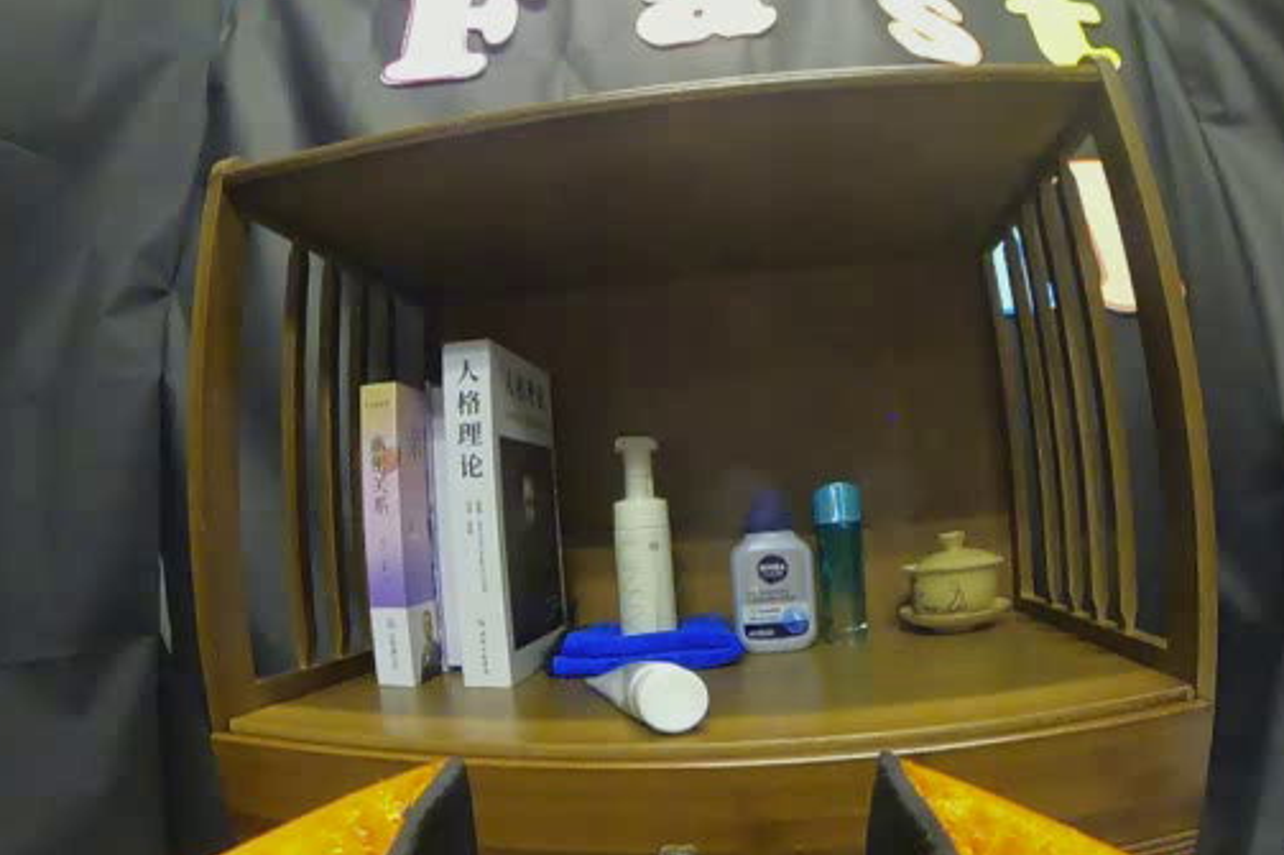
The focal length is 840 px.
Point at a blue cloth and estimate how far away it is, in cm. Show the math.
Pixel: (596, 646)
Endpoints: (553, 653), (739, 639)
Size in the image = √((739 - 553)² + (653 - 639)²) = 187 px
Physical size ≈ 13.4 cm
Distance from the camera = focal length × physical size / size in the image = 840 × 13.4 / 187 = 60.2 cm
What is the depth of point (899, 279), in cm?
74.1
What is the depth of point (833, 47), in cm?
119.4
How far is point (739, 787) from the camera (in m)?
0.362
